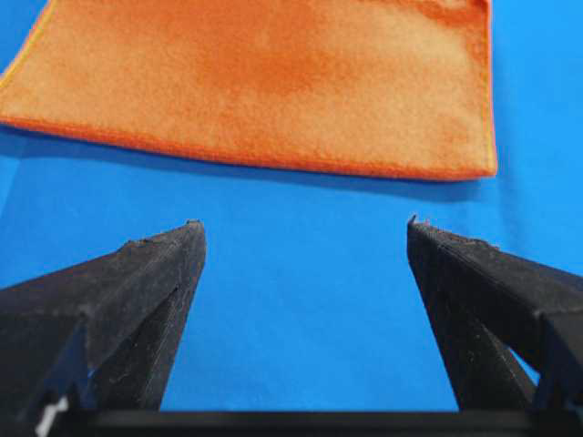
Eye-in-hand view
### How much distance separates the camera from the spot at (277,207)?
Approximately 33.7 centimeters.

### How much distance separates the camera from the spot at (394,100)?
Approximately 35.4 centimeters.

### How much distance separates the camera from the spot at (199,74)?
Approximately 36.9 centimeters.

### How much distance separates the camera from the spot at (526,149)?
Approximately 35.0 centimeters.

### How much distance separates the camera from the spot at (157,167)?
Approximately 35.0 centimeters.

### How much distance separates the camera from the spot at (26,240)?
Approximately 32.7 centimeters.

